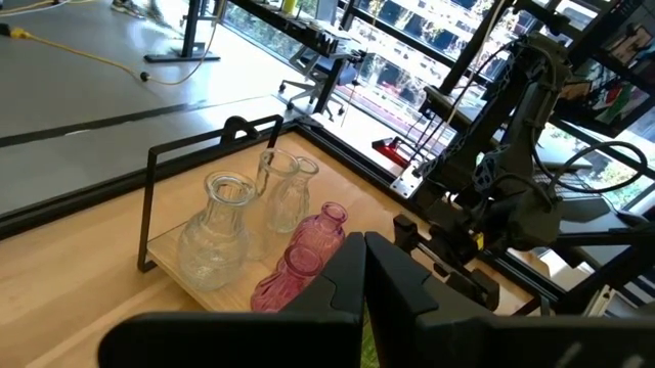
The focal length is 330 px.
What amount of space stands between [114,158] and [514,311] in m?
1.866

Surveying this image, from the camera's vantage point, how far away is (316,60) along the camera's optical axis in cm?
283.0

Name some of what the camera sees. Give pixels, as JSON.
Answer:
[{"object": "clear vases", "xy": [246, 221]}]

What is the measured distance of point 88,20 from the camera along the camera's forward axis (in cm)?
277.0

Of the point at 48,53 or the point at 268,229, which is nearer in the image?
the point at 268,229

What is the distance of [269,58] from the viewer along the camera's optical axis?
354.0cm

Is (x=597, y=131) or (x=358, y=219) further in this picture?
(x=597, y=131)

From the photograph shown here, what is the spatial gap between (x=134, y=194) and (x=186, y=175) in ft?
0.310

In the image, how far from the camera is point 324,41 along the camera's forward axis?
2.018 meters

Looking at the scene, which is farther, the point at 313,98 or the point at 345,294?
the point at 313,98

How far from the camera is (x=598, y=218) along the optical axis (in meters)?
1.054

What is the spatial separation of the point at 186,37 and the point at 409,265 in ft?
10.968

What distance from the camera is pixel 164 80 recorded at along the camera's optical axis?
2536mm

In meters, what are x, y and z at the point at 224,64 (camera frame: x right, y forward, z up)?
(-1.028, 3.206, 1.190)

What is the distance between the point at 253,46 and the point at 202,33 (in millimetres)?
529

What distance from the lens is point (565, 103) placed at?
925 millimetres

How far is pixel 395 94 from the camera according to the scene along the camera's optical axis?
336.1 centimetres

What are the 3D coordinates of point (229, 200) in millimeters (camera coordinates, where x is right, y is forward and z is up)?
(-98, 322, -13)
